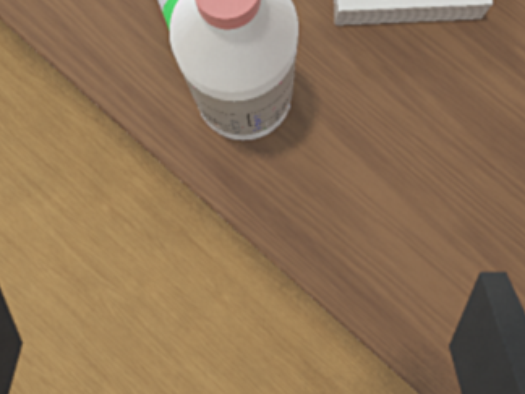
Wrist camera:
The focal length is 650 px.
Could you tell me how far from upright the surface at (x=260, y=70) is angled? 31°
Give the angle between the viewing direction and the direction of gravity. 7°
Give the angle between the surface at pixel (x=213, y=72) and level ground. 59°
